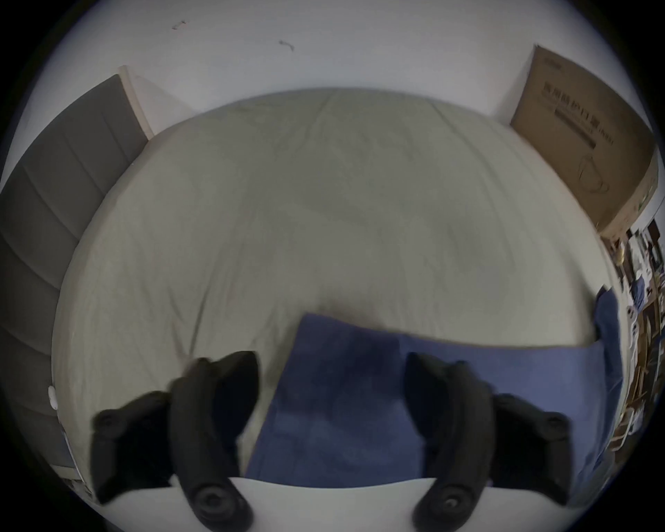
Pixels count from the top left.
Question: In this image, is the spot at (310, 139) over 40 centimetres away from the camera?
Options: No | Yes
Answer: No

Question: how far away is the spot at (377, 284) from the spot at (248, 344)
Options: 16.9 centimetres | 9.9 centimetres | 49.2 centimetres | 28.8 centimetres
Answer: 9.9 centimetres

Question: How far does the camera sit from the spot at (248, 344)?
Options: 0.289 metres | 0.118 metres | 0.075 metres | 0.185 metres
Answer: 0.118 metres

